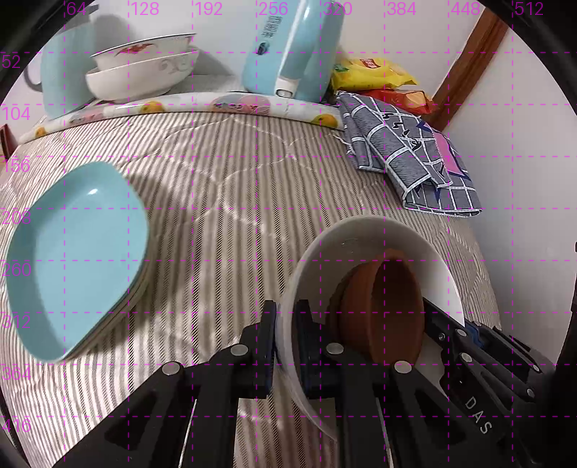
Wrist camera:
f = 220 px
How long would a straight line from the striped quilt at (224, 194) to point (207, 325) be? 11.5 centimeters.
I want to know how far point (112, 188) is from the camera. 13.2 centimeters.
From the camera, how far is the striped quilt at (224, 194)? 19.1 centimeters.
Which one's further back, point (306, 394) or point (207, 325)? Point (207, 325).
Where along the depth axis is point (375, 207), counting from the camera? 23.7 centimeters.
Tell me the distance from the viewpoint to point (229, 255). 16.7 centimeters.
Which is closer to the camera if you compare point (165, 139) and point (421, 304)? Point (421, 304).
